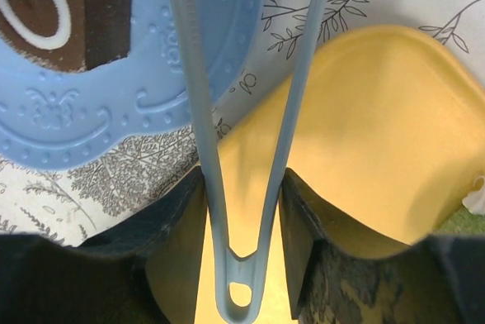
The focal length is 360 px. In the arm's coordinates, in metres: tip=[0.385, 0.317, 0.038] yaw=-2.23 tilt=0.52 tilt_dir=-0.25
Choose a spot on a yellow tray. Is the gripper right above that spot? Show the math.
Yellow tray: pixel (405, 130)
Going straight down, the gripper lands at: (256, 145)
Gap right in the picture ≈ 0.067 m
Gap up in the picture ≈ 0.014 m
Picture right, in the arm's axes = (cos(yaw), sin(yaw)) = (cos(-2.23), sin(-2.23)) = (-0.612, -0.790)
Picture up, in the arm's axes = (-sin(yaw), cos(yaw)) = (0.790, -0.612)
Move = gap right · picture right + gap up · picture up = 0.067 · (-0.612, -0.790) + 0.014 · (0.790, -0.612) = (-0.030, -0.061) m
Goal = tip + move = (0.385, 0.317) + (-0.030, -0.061) = (0.355, 0.256) m
Distance to move = √((-0.030)² + (-0.061)²) = 0.068 m
Lined up (within 0.02 m)? 0.068 ≥ 0.02, so no
